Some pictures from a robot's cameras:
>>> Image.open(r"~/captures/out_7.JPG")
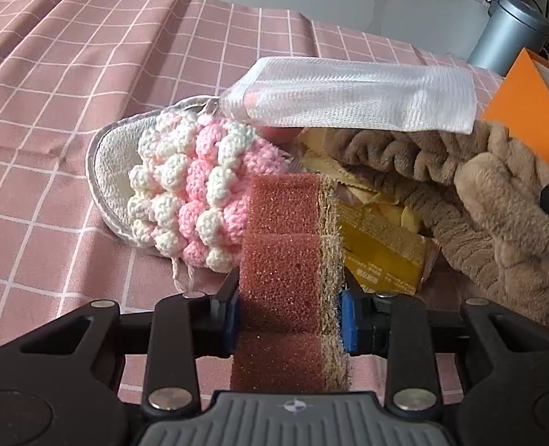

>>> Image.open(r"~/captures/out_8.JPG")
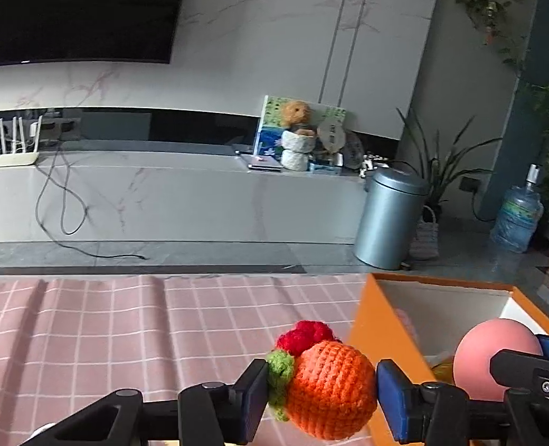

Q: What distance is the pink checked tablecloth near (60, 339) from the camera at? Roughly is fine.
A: 386 millimetres.
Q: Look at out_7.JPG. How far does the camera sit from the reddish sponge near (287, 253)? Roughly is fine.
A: 128 millimetres.
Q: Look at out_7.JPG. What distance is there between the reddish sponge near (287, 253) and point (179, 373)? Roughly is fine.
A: 63 millimetres.
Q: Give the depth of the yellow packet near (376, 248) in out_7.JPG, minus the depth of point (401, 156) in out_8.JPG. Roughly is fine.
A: -1789 millimetres.
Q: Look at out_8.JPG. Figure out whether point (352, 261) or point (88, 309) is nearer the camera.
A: Point (88, 309).
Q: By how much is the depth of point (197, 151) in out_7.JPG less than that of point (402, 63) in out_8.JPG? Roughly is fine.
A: 1573 millimetres.
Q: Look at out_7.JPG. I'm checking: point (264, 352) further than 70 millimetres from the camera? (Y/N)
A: Y.
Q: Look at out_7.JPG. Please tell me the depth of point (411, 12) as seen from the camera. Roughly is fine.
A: 1426 millimetres.
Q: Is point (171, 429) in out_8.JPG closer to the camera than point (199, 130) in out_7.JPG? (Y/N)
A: Y.
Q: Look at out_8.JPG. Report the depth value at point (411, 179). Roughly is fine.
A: 1570 millimetres.
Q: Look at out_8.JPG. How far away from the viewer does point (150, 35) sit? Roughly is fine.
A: 1359 millimetres.
